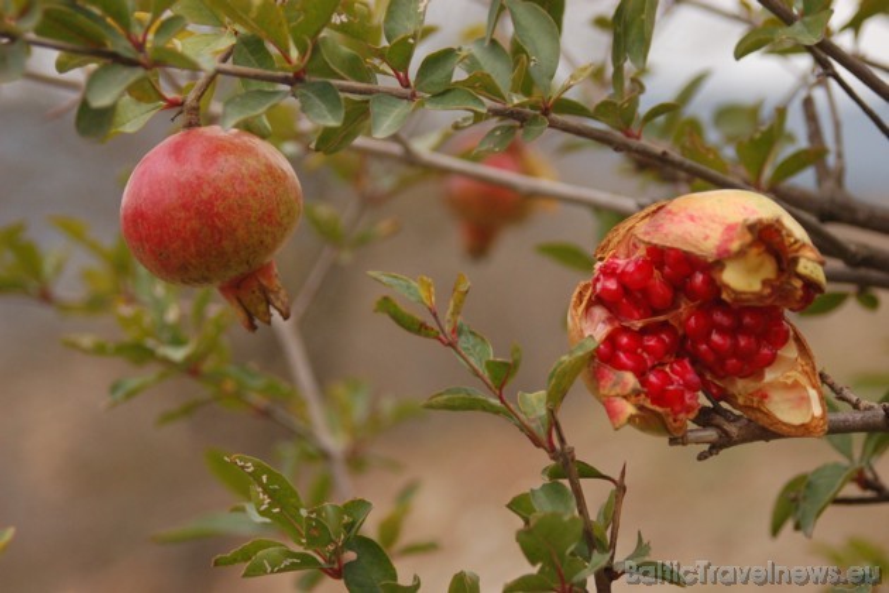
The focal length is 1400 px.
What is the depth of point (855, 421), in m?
0.390
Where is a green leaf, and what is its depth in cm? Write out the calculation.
Pixel: (210, 528)
Opposite edges: (151, 535), (265, 527)
Size in the image = √((265 − 151)² + (535 − 527)²) = 114 px
Physical size ≈ 4.8 cm
Distance from the camera = focal length × physical size / size in the image = 1400 × 4.8 / 114 = 58.9 cm
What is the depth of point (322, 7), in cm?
38.2
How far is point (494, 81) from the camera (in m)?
0.400
